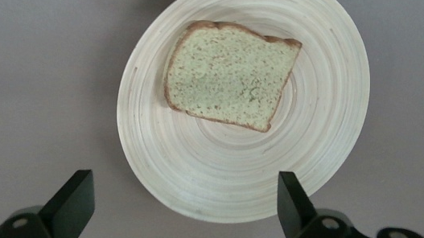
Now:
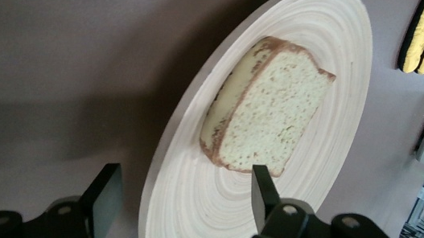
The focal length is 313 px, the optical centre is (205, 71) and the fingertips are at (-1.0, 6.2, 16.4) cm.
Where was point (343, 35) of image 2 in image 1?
[302, 8]
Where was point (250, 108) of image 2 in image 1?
[186, 70]
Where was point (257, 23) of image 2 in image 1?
[171, 12]
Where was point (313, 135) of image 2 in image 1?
[315, 101]
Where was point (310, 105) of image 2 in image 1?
[273, 70]
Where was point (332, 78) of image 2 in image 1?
[296, 45]
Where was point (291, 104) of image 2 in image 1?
[240, 68]
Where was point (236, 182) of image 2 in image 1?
[226, 133]
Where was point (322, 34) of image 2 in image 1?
[274, 11]
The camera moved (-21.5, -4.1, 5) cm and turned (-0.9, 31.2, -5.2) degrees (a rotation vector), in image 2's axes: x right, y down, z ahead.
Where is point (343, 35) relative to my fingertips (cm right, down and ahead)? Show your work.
Same point in image 1: (302, 8)
Lens distortion: small
With the camera's turn undone = (302, 8) rotated by (0.9, -31.2, 5.2) degrees = (133, 5)
Disparity in x = 133 - 343 = -210 px
Pixels from centre = 133 - 205 = -72 px
Depth = (focal length * move right - pixels from centre * move ahead) / disparity = (313 * (-21.5) - (-72) * 5) / (-210) = (-6729.5 - (-360)) / (-210) = -6369.5 / (-210) = 30.3 cm
Right of the camera = (x - centre x) * depth / focal length = (343 - 205) * 30.3 / 313 = 13.4 cm
Down from the camera = (y - centre y) * depth / focal length = (35 - 71) * 30.3 / 313 = -3.5 cm
Offset = (right, down, depth) - fingertips = (13.4, -3.5, 30.3) - (-1.0, 6.2, 16.4) = (14.4, -9.7, 13.9) cm
Would closing now pinch that exact spot? no
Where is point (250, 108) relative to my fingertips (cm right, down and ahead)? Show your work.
Same point in image 1: (186, 70)
Lens distortion: small
With the camera's turn undone = (186, 70) rotated by (0.9, -31.2, 5.2) degrees = (-11, 53)
Disparity in x = -11 - 250 = -261 px
Pixels from centre = -11 - 205 = -216 px
Depth = (focal length * move right - pixels from centre * move ahead) / disparity = (313 * (-21.5) - (-216) * 5) / (-261) = (-6729.5 - (-1080)) / (-261) = -5649.5 / (-261) = 21.6 cm
Right of the camera = (x - centre x) * depth / focal length = (250 - 205) * 21.6 / 313 = 3.1 cm
Down from the camera = (y - centre y) * depth / focal length = (108 - 71) * 21.6 / 313 = 2.6 cm
Offset = (right, down, depth) - fingertips = (3.1, 2.6, 21.6) - (-1.0, 6.2, 16.4) = (4.1, -3.6, 5.2) cm
Would closing now pinch that exact spot? no
